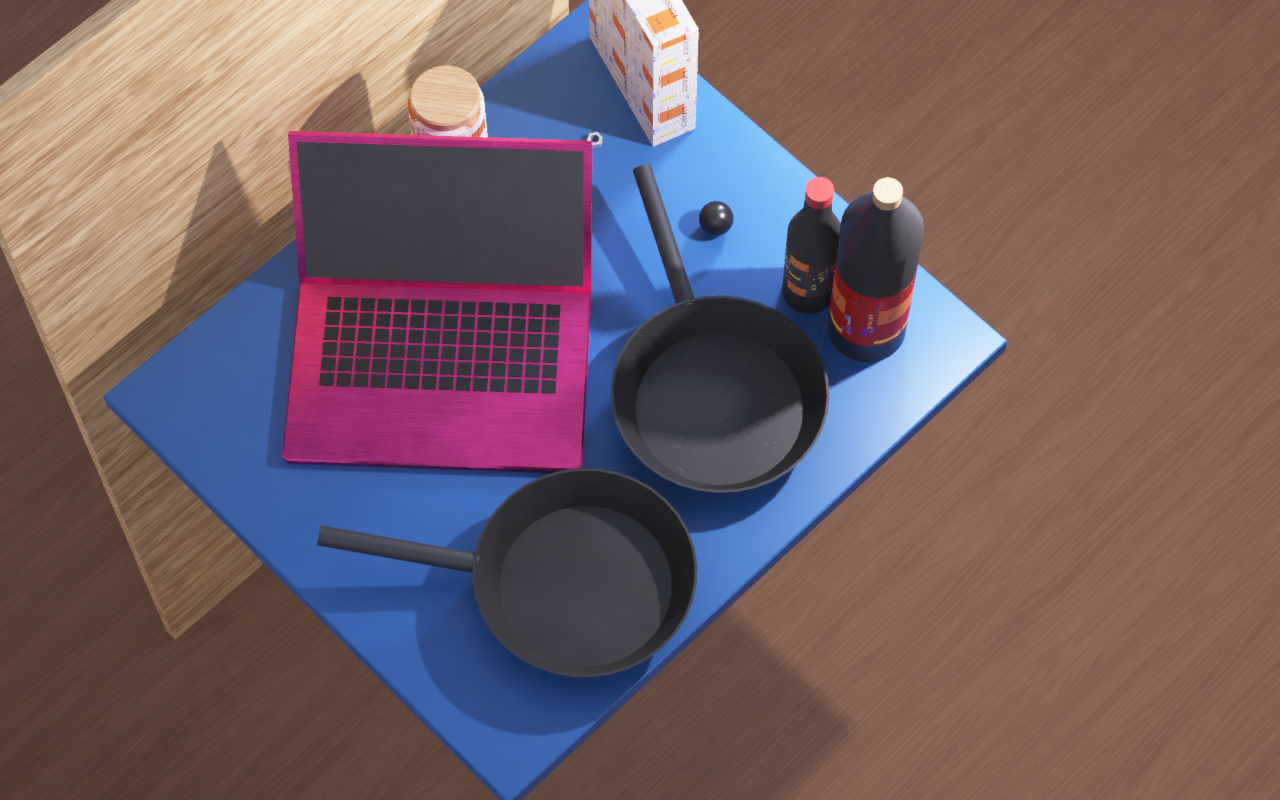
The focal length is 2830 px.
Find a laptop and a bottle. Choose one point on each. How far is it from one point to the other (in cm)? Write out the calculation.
Laptop: pixel (440, 302), depth ≈ 319.3 cm
Bottle: pixel (875, 273), depth ≈ 298.5 cm
Gap in the image plane ≈ 47.3 cm
Depth gap = 319.3 - 298.5 = 20.8 cm
Total distance = sqrt(gap in the image plane^2 + depth gap^2) = sqrt(47.3^2 + 20.8^2) = 51.7 cm
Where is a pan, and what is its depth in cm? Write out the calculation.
Position in the image: (715, 382)
Opposite edges: (613, 411), (736, 297)
Apparent size = sqrt((736 - 613)^2 + (411 - 297)^2) = 168 px
Real size ≈ 19.4 cm
Distance from the camera = focal length * real size / apparent size = 2830 * 19.4 / 168 = 326.8 cm
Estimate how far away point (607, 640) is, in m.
3.028
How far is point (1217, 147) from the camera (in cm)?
431.4
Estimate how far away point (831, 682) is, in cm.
394.6
